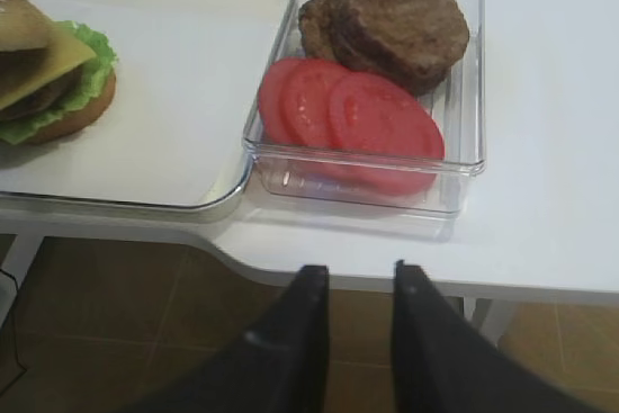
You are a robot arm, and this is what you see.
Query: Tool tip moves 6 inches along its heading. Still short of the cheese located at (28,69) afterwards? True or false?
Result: true
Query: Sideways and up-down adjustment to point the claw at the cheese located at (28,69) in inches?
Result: Translate 7.8 inches to the left and 0.8 inches up.
